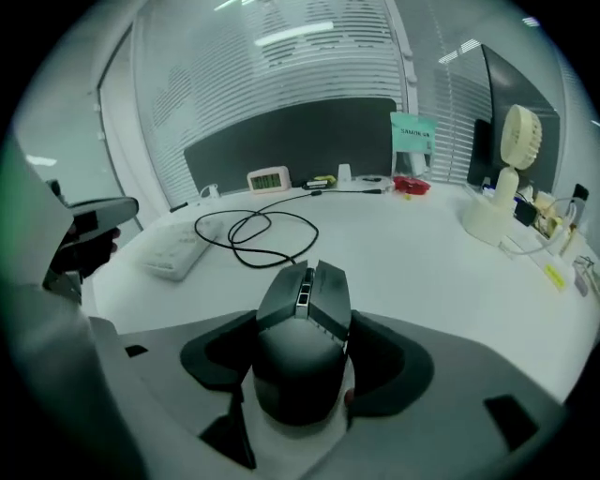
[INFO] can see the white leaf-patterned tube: no
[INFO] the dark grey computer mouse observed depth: 71 mm
